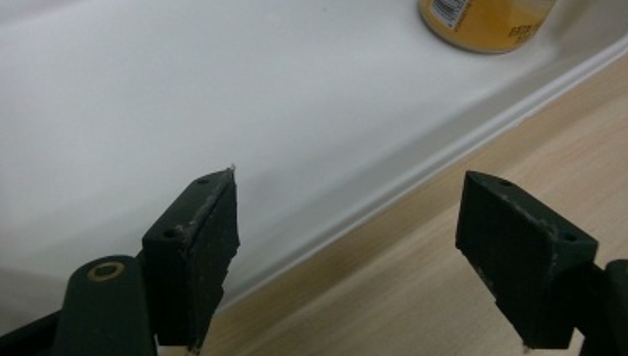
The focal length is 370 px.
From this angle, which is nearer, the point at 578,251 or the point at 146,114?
the point at 578,251

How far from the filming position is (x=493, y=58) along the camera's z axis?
0.179 metres

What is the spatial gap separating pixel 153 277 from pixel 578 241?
77mm

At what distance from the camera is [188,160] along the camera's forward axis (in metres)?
0.152

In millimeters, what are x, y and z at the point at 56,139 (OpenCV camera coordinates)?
(-109, -16, 156)

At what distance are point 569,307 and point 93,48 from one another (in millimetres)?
210

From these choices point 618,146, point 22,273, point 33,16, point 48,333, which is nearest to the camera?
point 48,333

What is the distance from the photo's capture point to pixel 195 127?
0.522ft

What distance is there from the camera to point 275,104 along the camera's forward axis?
0.541 ft

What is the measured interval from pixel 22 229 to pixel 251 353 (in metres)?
0.098

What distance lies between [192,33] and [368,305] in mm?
153

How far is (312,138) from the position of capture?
157mm

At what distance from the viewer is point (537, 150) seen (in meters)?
0.157

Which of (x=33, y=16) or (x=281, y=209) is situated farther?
(x=33, y=16)

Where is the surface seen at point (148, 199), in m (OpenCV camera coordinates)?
(-0.065, 0.008, 0.144)

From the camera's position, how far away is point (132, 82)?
17.0cm

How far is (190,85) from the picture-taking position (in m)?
0.169

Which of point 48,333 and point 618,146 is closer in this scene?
point 48,333

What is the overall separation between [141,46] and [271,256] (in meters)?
0.125

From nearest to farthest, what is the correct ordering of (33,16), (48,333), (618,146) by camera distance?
(48,333), (618,146), (33,16)

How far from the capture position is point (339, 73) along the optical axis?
0.173 metres

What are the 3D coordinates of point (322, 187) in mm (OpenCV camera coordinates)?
(3, 4, 147)
